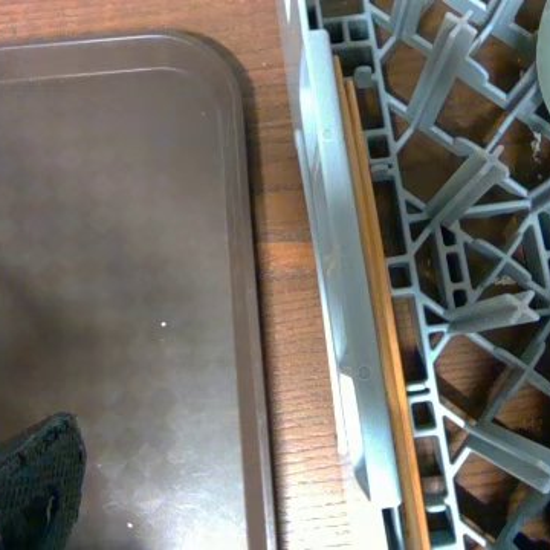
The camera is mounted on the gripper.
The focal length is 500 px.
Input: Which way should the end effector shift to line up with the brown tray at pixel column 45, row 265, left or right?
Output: left
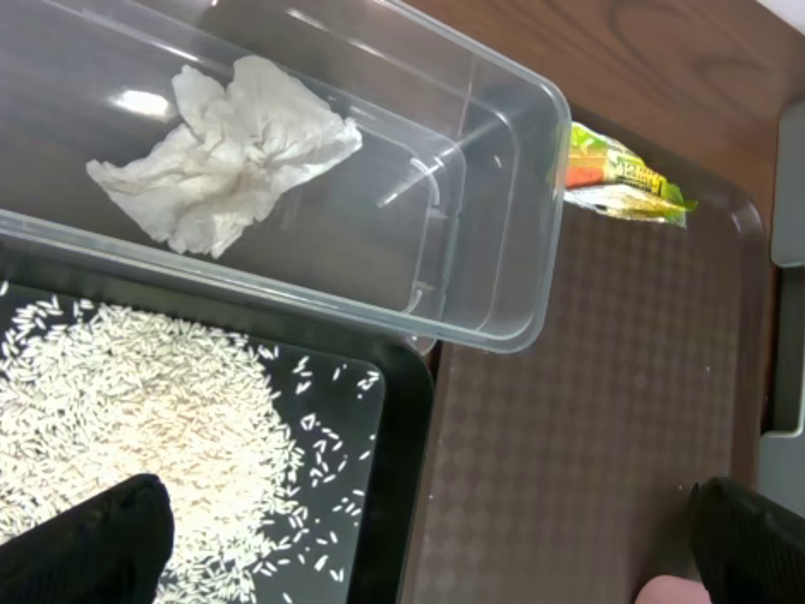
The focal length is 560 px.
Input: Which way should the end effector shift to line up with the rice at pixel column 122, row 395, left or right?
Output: left
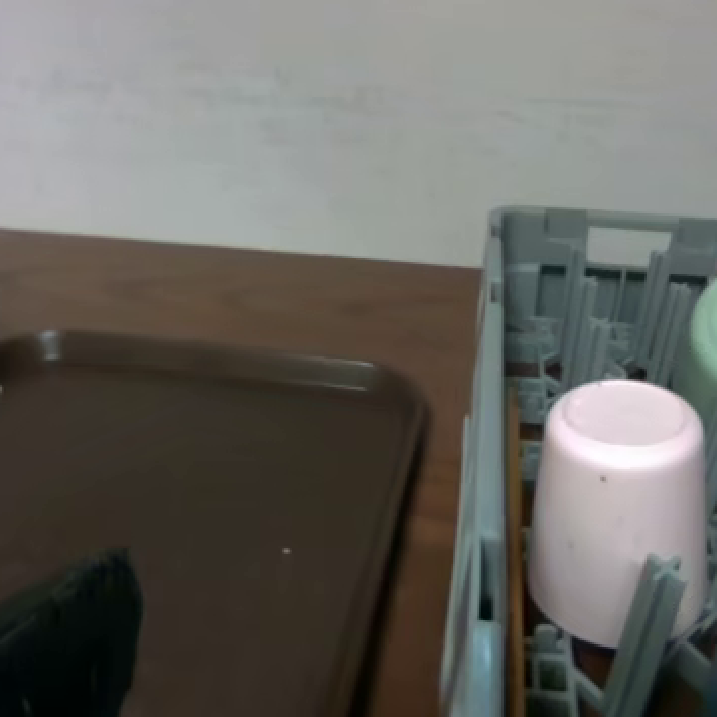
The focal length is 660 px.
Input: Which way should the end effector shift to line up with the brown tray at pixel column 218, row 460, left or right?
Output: left
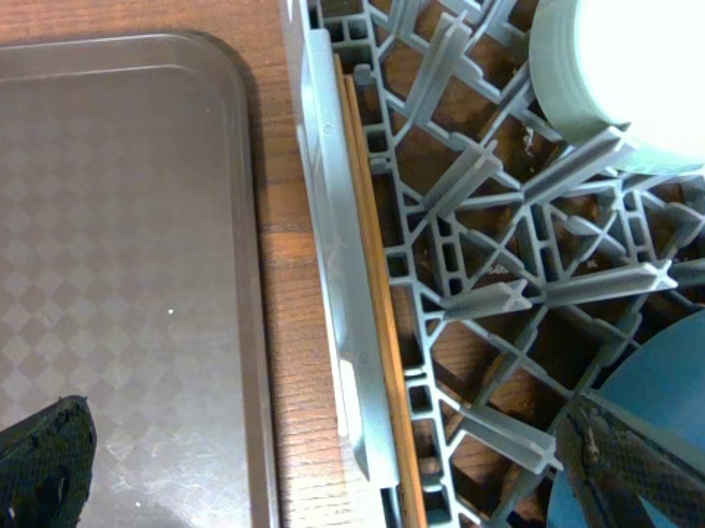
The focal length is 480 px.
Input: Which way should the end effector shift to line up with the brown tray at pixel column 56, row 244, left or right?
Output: left
